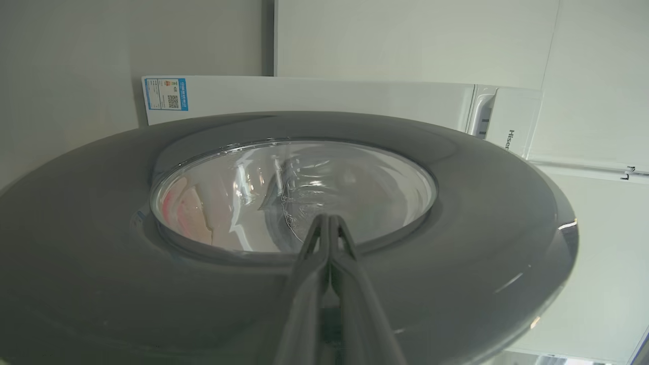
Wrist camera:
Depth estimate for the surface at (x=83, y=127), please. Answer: 17.3 inches.
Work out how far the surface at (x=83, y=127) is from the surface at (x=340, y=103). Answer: 19.0 inches.
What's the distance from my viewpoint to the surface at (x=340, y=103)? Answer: 16.0 inches.
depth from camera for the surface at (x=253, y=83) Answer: 16.9 inches.
